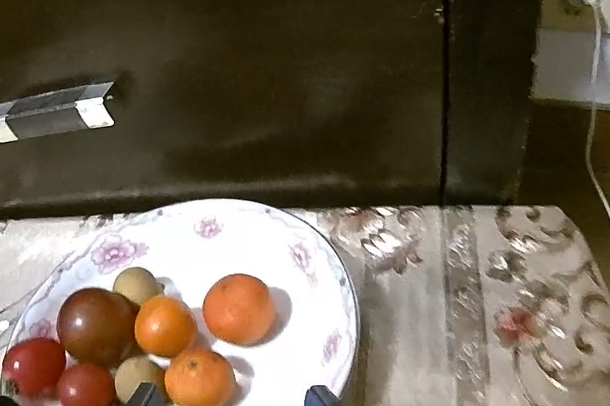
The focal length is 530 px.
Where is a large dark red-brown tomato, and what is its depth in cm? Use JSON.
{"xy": [97, 324], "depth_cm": 25.0}
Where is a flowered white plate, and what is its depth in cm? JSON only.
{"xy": [328, 279], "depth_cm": 25.0}
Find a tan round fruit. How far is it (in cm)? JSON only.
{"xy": [137, 284], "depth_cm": 27.8}
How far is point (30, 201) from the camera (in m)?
0.37
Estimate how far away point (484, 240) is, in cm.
27.6
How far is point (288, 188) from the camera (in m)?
0.32
